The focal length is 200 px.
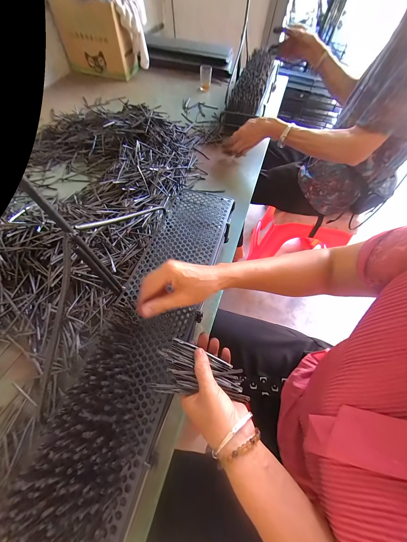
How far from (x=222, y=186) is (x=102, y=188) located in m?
0.385

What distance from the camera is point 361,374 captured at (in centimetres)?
21.9

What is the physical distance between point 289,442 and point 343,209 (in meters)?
0.738

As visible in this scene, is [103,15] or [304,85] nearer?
[103,15]

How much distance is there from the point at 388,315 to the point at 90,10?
144.7 centimetres

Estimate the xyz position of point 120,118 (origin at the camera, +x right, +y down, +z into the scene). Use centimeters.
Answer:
(-27.9, -51.2, 64.1)

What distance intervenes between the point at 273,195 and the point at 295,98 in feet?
5.412

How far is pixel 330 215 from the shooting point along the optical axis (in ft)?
2.446

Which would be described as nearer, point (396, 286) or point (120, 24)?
point (396, 286)

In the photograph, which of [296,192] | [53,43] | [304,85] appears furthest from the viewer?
[304,85]

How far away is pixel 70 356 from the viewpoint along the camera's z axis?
36.9 centimetres

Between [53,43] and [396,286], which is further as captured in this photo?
[53,43]

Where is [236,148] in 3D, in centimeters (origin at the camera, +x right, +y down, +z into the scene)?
(10.7, -40.8, 65.1)

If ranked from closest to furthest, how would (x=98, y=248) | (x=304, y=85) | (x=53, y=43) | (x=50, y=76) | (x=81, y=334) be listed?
(x=81, y=334) → (x=98, y=248) → (x=53, y=43) → (x=50, y=76) → (x=304, y=85)

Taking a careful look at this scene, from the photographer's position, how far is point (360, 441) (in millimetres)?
194

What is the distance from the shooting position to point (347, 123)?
58.8 centimetres

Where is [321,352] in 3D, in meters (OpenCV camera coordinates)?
(0.223, 0.155, 0.384)

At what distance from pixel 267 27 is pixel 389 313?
82.21 inches

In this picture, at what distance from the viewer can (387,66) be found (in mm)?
479

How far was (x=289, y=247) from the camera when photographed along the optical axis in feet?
4.540

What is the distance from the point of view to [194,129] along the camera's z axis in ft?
2.621

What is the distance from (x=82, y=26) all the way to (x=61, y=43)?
17.8 cm

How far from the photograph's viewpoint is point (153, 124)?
628 millimetres
